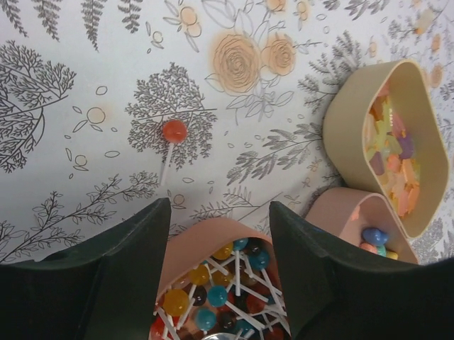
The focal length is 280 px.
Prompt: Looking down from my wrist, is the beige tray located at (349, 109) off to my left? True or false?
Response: False.

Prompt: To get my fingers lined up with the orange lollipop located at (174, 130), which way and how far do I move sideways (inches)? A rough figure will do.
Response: 1 inch left.

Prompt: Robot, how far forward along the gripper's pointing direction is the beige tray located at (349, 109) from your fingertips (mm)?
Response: About 96 millimetres.

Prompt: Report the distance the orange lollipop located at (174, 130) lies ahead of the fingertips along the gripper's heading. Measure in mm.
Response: About 45 millimetres.

